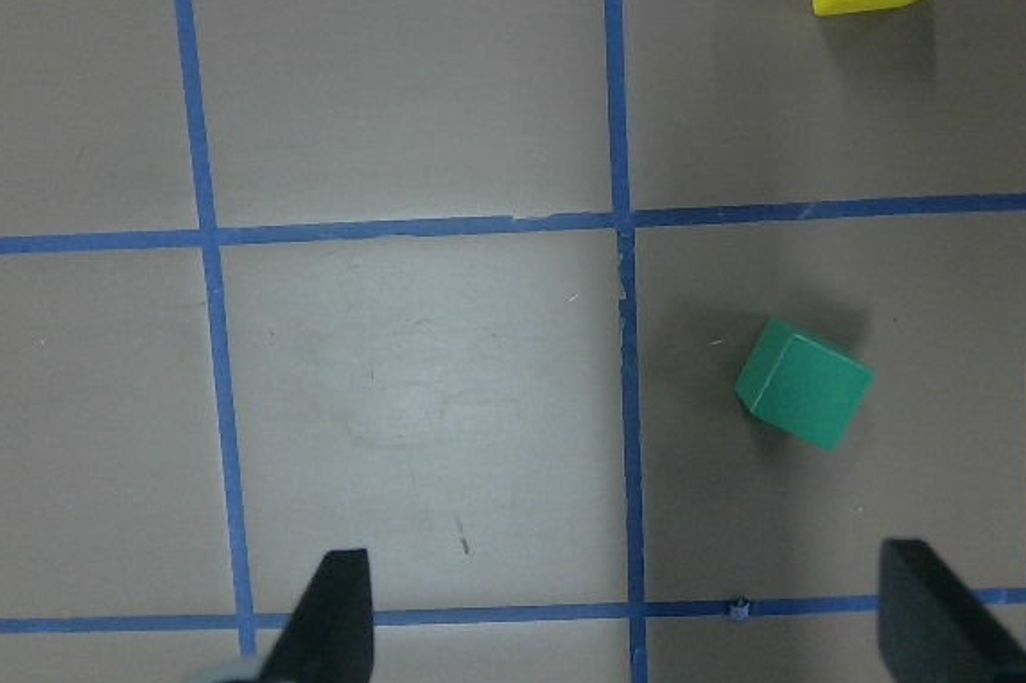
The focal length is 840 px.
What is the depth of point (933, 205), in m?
0.475
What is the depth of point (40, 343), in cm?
49.9
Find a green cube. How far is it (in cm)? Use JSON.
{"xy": [797, 382], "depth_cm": 43.7}
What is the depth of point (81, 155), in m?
0.480
